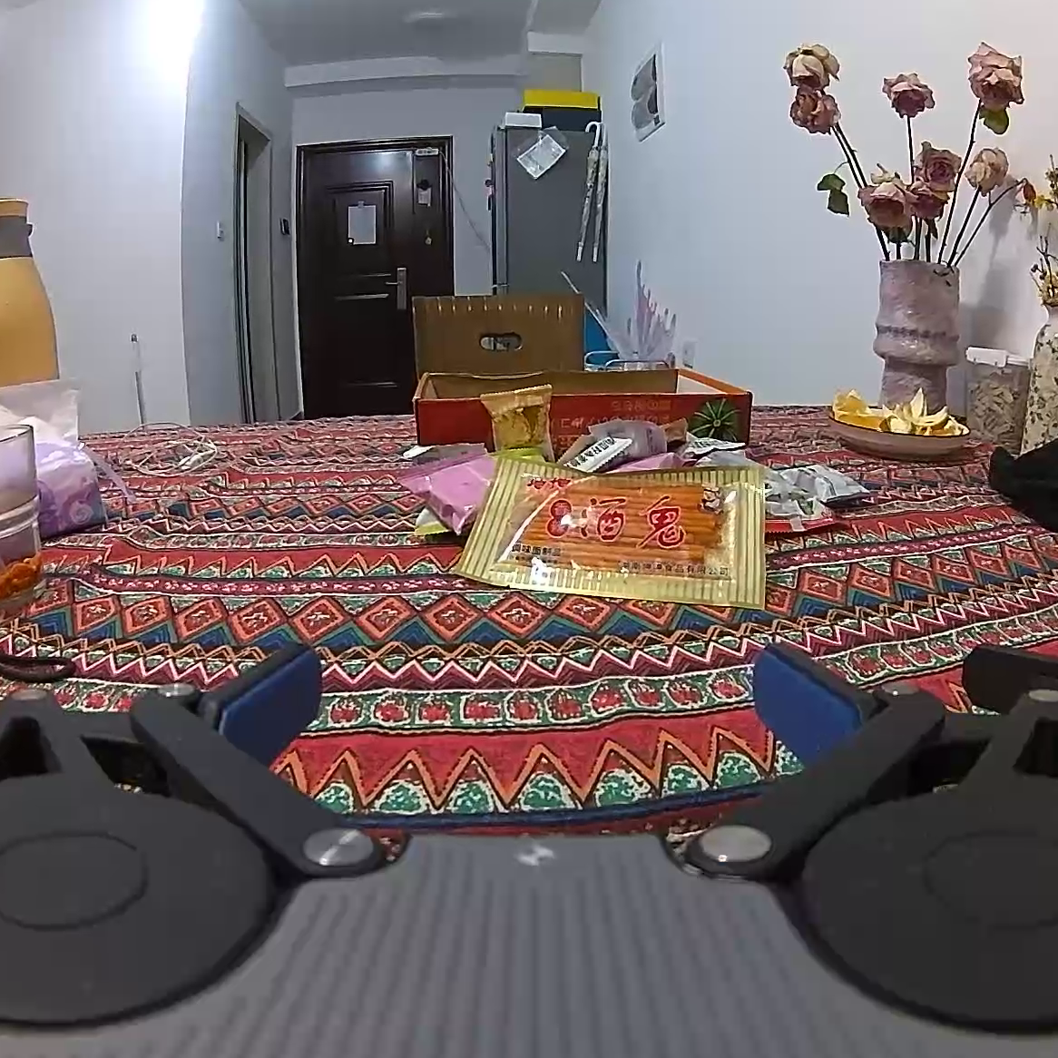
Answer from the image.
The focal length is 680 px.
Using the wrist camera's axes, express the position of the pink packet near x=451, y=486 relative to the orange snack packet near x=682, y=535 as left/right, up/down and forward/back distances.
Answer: 14.0 cm to the left, 2.8 cm up and 6.5 cm forward
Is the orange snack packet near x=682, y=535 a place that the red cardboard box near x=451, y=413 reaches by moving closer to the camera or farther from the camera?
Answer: closer
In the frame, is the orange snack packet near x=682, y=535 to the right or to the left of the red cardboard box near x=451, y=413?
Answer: right
